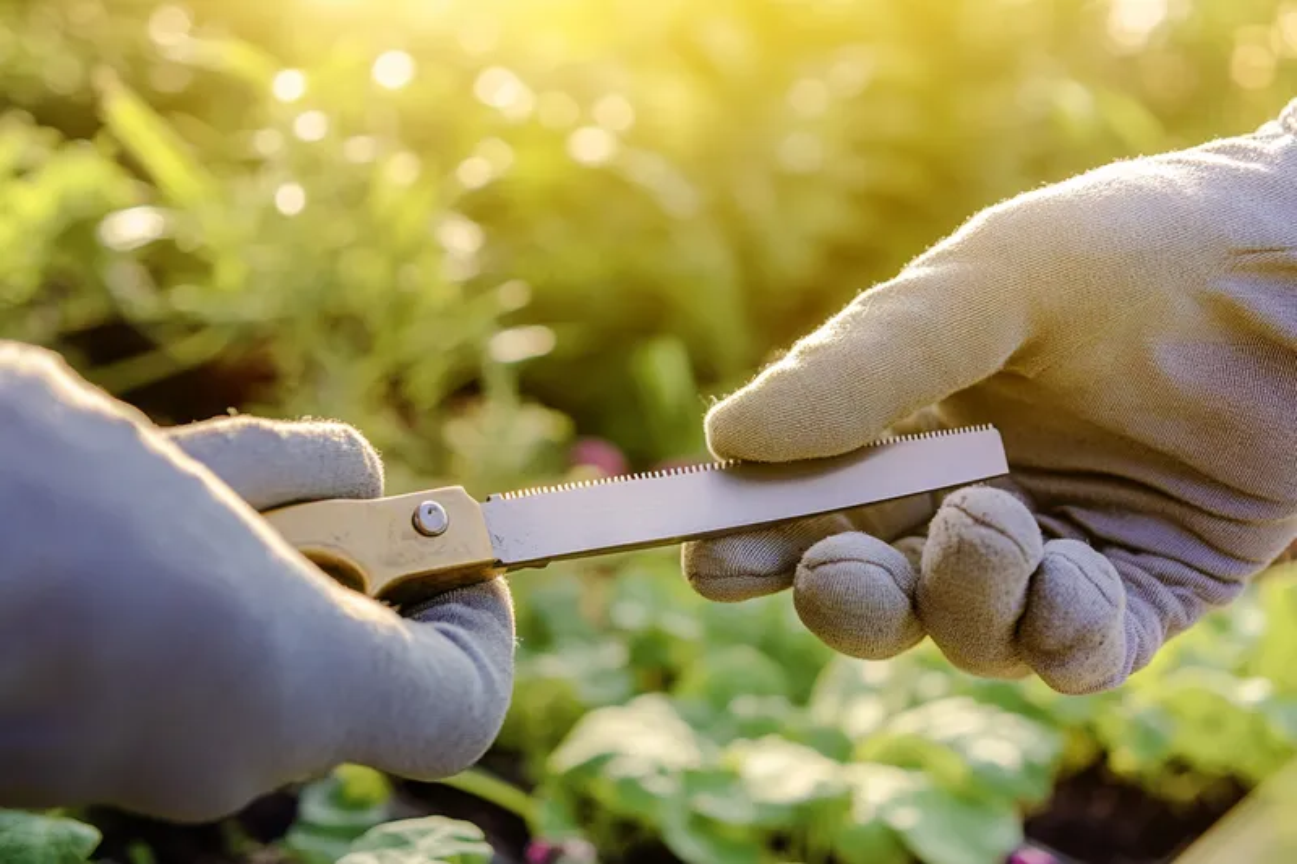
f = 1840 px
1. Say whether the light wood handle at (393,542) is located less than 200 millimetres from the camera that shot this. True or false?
false
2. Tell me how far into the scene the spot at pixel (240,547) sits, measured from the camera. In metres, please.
Depth: 0.313 metres.
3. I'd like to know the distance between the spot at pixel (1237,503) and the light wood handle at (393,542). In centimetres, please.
They're about 21.1 centimetres apart.
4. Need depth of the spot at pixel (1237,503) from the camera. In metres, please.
Around 0.452 metres.
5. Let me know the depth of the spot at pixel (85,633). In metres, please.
Depth: 0.299 metres.
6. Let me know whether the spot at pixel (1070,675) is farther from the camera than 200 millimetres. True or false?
true
